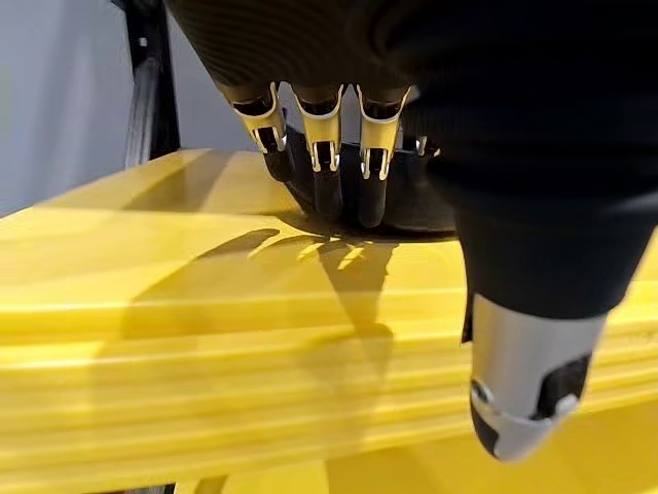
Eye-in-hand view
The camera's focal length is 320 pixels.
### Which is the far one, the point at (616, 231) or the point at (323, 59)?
point at (323, 59)

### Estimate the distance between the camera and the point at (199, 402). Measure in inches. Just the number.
4.5

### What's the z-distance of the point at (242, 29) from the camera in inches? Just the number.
2.9

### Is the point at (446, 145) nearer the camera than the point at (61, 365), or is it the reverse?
point at (446, 145)

